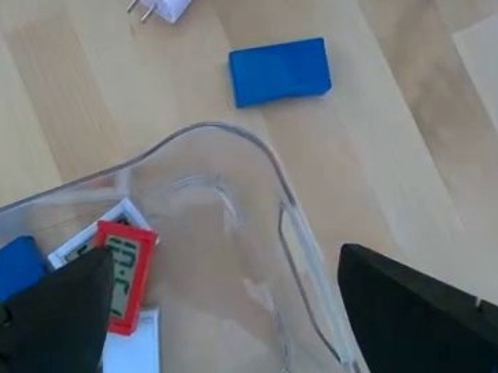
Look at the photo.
How long is the blue block near [279, 70] at its longest point? No need to be exact. Answer in a sentence.
=> Tip to tip, the blue block near [279, 70] measures about 63 mm.
How much is the width of the blue block near [279, 70]? No need to be exact. Answer in a sentence.
=> A gripper closing on the blue block near [279, 70] needs an opening of about 34 mm.
Can you estimate how far the blue block near [279, 70] is from the red clock near [129, 240]? No need to be exact. Answer in a sentence.
=> Measured point to point, the red clock near [129, 240] and the blue block near [279, 70] are 145 mm apart.
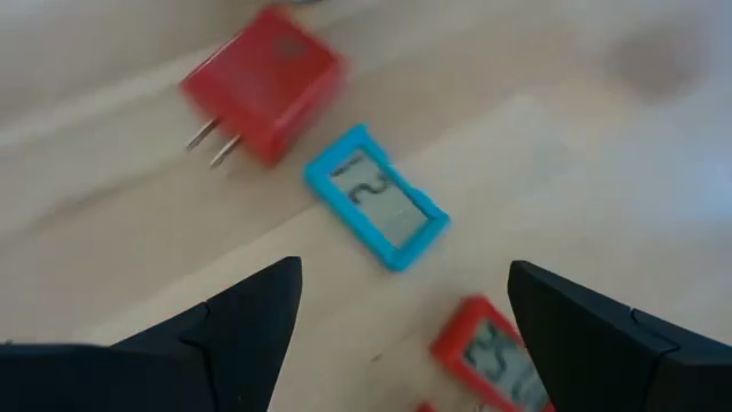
How long is the small grey display near [359, 177] at its longest point? No need to be exact. Answer in a sentence.
=> Tip to tip, the small grey display near [359, 177] measures about 45 mm.
How much is the width of the small grey display near [359, 177]? No need to be exact. Answer in a sentence.
=> A gripper closing on the small grey display near [359, 177] needs an opening of about 19 mm.
Can you estimate how far the red plug-shaped block near [263, 86] is from the small grey display near [359, 177]? No need to be exact. Answer in a sentence.
=> Measured point to point, the small grey display near [359, 177] and the red plug-shaped block near [263, 86] are 56 mm apart.
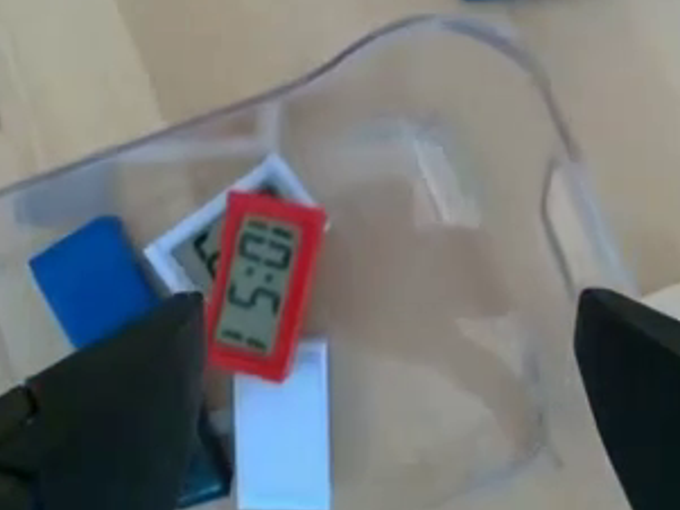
How long is the red clock near [272, 238] at its longest point? No need to be exact. Answer in a sentence.
=> Tip to tip, the red clock near [272, 238] measures about 61 mm.
How much is the width of the red clock near [272, 238]? No need to be exact. Answer in a sentence.
=> A gripper closing on the red clock near [272, 238] needs an opening of about 34 mm.
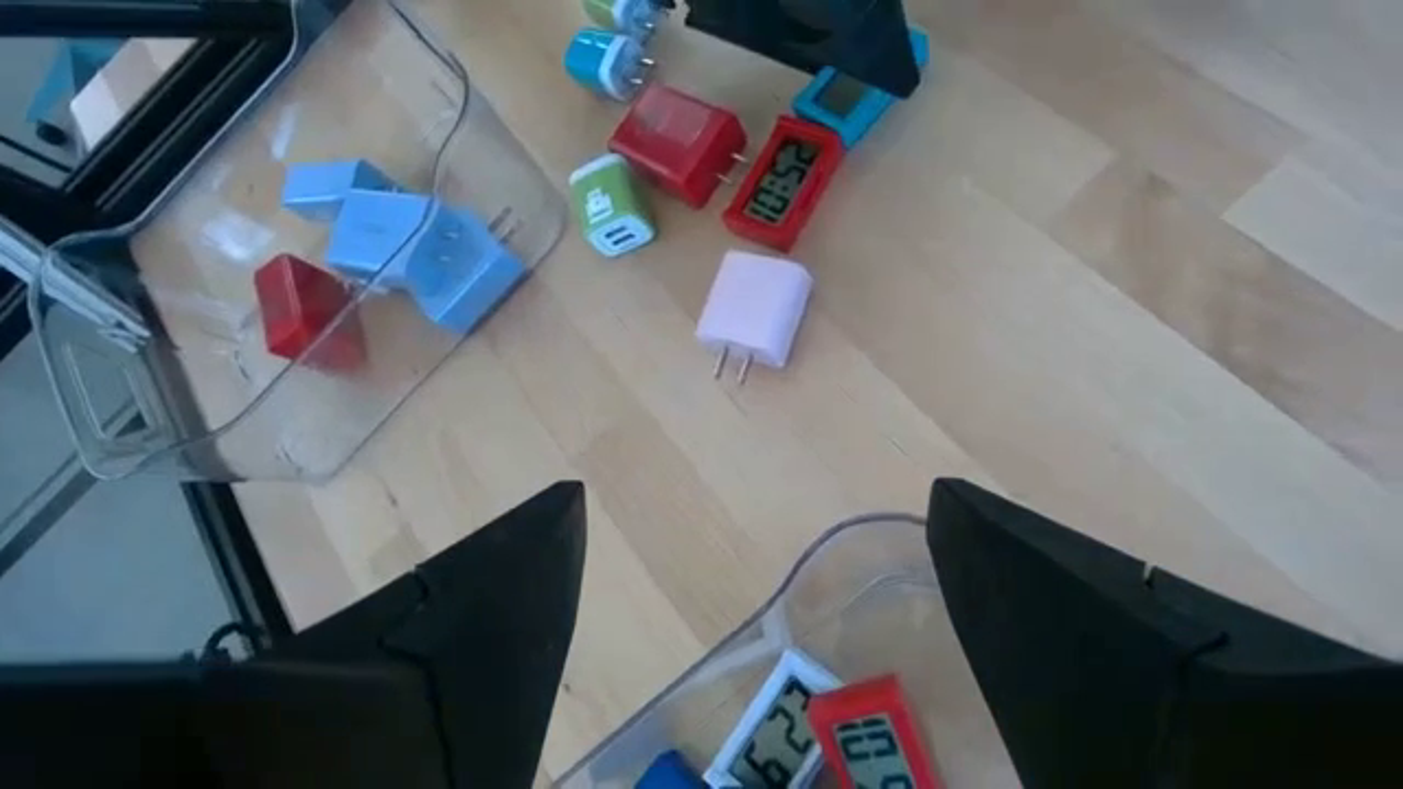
How long is the small red-framed digital clock near [768, 215] at its longest point? No need to be exact. Answer in a sentence.
=> Tip to tip, the small red-framed digital clock near [768, 215] measures about 65 mm.
How much is the width of the small red-framed digital clock near [768, 215]? No need to be exact. Answer in a sentence.
=> A gripper closing on the small red-framed digital clock near [768, 215] needs an opening of about 37 mm.
